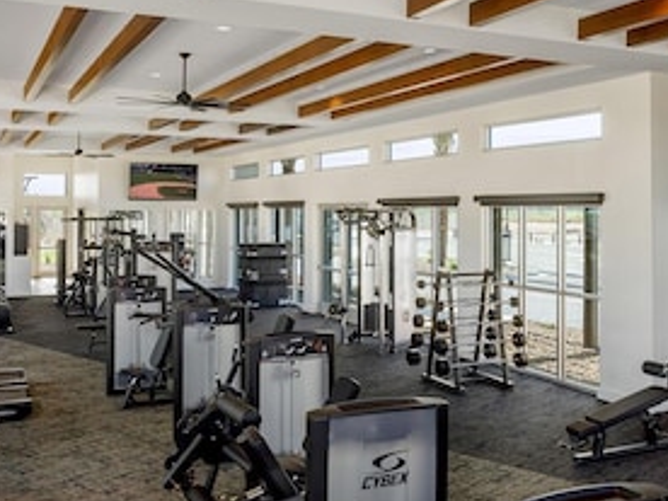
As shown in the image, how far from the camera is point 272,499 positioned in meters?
3.98

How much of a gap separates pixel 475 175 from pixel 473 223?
1.98 feet

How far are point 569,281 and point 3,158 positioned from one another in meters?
13.0

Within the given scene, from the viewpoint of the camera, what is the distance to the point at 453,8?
5.80m

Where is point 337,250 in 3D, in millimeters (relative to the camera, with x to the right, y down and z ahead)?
(91, 17, 14297)

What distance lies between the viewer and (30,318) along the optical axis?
1424 centimetres

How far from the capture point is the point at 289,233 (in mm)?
15638

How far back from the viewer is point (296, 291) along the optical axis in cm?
1545

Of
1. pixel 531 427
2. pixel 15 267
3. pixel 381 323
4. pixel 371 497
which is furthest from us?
pixel 15 267

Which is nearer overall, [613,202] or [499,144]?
[613,202]

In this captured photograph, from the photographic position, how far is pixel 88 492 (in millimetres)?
5234

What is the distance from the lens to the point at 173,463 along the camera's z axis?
5.25 metres

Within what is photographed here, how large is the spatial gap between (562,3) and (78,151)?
12411 millimetres

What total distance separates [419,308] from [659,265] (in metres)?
3.07

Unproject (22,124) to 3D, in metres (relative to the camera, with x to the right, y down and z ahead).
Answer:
(-4.63, -1.86, 12.16)

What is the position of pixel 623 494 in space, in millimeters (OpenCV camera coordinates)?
(742, 626, 1951)

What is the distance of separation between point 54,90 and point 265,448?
770 centimetres

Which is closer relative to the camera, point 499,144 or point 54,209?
point 499,144

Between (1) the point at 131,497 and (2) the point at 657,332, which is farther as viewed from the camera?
(2) the point at 657,332

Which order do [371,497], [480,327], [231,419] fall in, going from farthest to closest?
1. [480,327]
2. [231,419]
3. [371,497]

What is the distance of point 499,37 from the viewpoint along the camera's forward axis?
607 centimetres

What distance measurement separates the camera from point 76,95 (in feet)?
32.2

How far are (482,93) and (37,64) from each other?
478 cm
